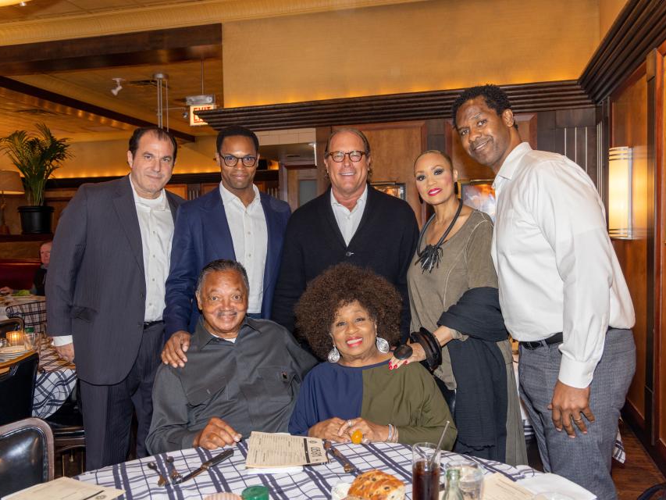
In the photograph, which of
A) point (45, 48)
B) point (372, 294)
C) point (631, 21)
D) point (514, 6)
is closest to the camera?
point (372, 294)

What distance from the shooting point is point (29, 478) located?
174 cm

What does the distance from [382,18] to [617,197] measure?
3361mm

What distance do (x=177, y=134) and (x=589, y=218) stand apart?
12934 mm

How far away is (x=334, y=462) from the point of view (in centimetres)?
169

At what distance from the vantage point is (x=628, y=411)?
4814mm

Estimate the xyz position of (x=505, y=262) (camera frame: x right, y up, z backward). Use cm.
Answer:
(66, -5, -211)

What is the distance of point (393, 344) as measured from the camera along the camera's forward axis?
8.31 feet

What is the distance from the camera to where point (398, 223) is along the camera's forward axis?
9.26 ft

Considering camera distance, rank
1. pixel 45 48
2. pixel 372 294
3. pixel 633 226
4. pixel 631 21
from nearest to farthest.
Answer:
pixel 372 294
pixel 631 21
pixel 633 226
pixel 45 48

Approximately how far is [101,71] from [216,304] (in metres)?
8.12

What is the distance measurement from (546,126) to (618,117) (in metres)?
0.99

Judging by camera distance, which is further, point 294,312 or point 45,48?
point 45,48

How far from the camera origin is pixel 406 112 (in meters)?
6.17

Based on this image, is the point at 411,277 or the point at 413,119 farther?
the point at 413,119

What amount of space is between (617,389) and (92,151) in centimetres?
1554

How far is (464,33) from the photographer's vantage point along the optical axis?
6.13 m

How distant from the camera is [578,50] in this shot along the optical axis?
5857 mm

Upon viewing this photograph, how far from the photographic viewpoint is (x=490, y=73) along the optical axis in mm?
6083

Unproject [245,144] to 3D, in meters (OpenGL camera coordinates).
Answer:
(-0.46, 0.55, -2.96)

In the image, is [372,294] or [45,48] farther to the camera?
[45,48]

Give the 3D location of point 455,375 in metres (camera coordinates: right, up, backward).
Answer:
(0.52, -0.53, -2.36)

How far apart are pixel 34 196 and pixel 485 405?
907 cm
